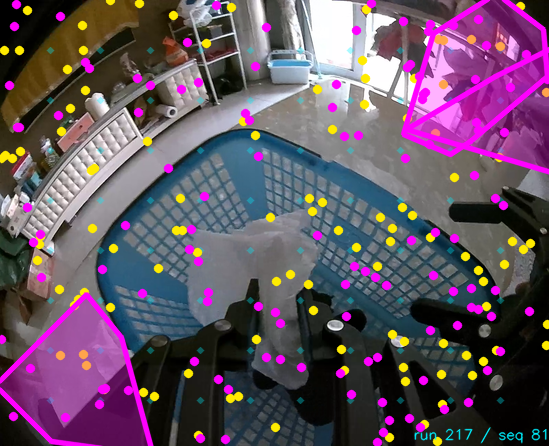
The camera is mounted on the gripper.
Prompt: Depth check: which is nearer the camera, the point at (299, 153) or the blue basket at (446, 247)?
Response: blue basket at (446, 247)

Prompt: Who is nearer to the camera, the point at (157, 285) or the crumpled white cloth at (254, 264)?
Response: crumpled white cloth at (254, 264)

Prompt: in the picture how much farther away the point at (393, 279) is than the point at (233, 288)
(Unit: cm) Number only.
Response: 3.4

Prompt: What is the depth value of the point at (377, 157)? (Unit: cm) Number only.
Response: 30.9

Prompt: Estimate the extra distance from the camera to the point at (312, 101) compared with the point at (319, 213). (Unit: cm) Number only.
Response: 25.8

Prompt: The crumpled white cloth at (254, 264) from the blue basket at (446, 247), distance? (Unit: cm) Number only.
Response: 11.3

